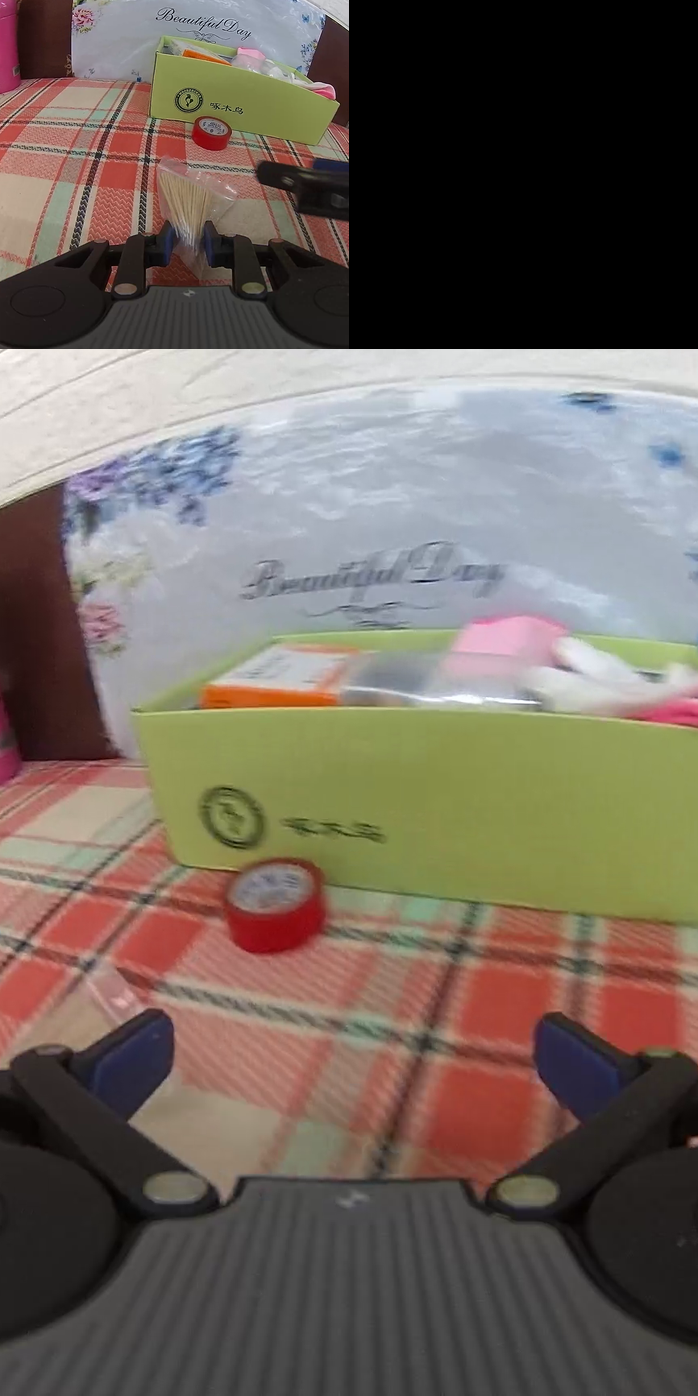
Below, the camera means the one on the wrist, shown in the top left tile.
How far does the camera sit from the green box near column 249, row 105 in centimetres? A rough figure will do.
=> About 27 cm
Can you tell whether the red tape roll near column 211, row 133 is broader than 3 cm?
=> Yes
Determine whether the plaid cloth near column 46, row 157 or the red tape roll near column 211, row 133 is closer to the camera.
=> The plaid cloth
